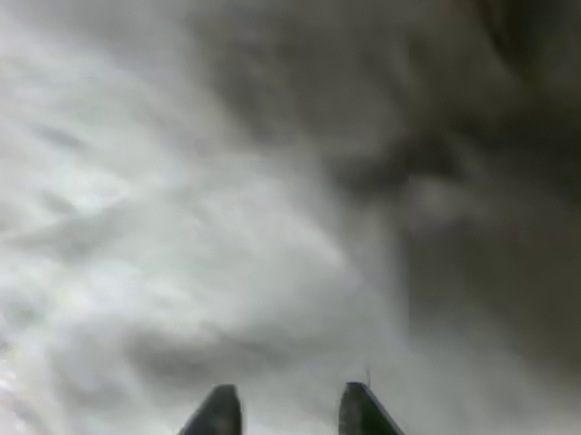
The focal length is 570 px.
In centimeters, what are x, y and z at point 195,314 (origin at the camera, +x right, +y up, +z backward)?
(-2.8, -2.9, -16.8)

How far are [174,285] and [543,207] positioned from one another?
102 millimetres

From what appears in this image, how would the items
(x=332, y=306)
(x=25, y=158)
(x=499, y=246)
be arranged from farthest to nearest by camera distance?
(x=25, y=158) → (x=332, y=306) → (x=499, y=246)

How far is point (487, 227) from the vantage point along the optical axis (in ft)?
0.428

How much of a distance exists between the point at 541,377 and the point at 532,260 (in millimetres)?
30

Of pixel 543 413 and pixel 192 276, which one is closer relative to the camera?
pixel 543 413

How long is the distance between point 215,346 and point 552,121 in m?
0.109

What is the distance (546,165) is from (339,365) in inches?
2.94

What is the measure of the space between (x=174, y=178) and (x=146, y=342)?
0.057m

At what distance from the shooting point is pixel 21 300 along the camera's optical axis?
19.3 cm

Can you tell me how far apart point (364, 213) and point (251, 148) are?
0.033 meters

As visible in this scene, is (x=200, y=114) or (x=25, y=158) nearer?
(x=200, y=114)

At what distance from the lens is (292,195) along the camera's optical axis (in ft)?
0.477

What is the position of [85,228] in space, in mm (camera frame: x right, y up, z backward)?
(-63, -4, -174)

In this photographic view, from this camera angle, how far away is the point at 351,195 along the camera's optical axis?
14.0 cm

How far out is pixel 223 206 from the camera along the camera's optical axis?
0.154m

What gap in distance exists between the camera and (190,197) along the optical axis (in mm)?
157

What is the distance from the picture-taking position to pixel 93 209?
17.0cm

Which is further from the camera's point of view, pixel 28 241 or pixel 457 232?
pixel 28 241

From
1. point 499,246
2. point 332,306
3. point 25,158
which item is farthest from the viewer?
point 25,158

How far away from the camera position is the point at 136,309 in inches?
6.94

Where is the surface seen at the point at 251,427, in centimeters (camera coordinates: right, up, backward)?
(-1.2, -6.4, -17.4)

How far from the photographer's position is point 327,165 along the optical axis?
14.0cm
